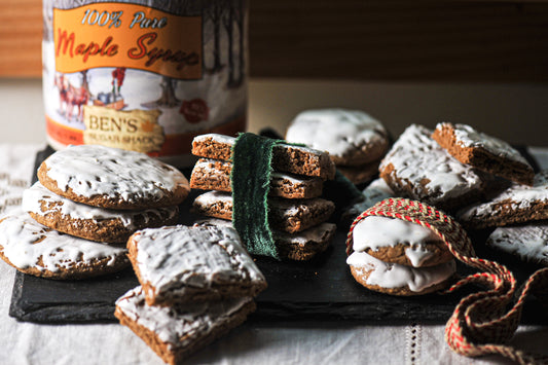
Q: The green ribbon is how far from the camera?
A: 447 mm
Q: For a two-finger grasp, how wide is the green ribbon?
A: 17 mm
Q: What would a ruler say the round glazed cookie @ <92, 217> is, lengthwise?
A: 72 mm
